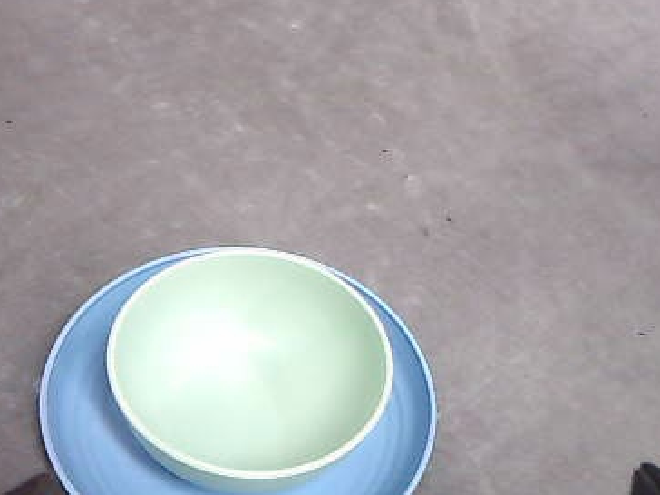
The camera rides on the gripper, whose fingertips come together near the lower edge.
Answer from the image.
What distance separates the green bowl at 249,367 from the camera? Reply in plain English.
The camera is separated from the green bowl at 249,367 by 0.461 m.

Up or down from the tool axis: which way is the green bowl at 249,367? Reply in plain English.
To aim directly at the green bowl at 249,367, the end effector must shift, in its own frame, down.

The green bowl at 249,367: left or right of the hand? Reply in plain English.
Compared with the jaws, the green bowl at 249,367 is off to the left.

